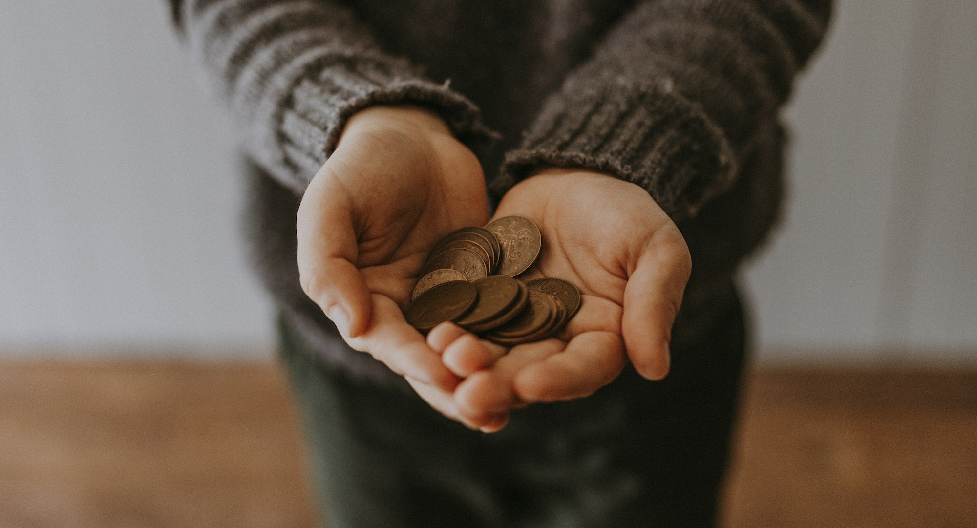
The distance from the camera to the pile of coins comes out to 0.278 meters.
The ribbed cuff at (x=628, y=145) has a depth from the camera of 0.290 meters.
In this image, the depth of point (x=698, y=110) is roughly 0.302 meters.
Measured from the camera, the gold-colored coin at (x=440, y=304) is 0.266 meters away.
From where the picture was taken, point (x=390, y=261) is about 0.277 meters away.
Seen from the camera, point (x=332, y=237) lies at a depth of 0.243 meters.
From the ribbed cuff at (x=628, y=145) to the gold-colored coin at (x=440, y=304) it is 0.088 meters.
